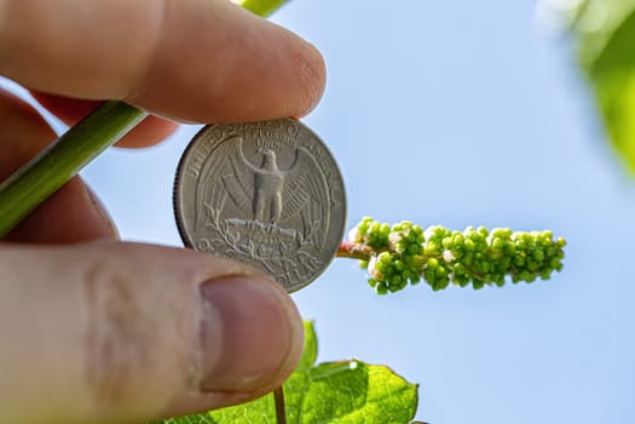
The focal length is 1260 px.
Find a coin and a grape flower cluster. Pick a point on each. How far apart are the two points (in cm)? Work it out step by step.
Coin: at (263, 199), depth ≈ 16.9 cm
Grape flower cluster: at (449, 256), depth ≈ 16.8 cm
Gap across the image ≈ 2.6 cm
Depth gap = 16.9 - 16.8 = 0.1 cm
Total distance = √(gap across the image² + depth gap²) = √(2.6² + 0.1²) = 2.6 cm
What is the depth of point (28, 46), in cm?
16.2
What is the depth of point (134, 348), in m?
0.140
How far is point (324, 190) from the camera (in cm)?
17.3
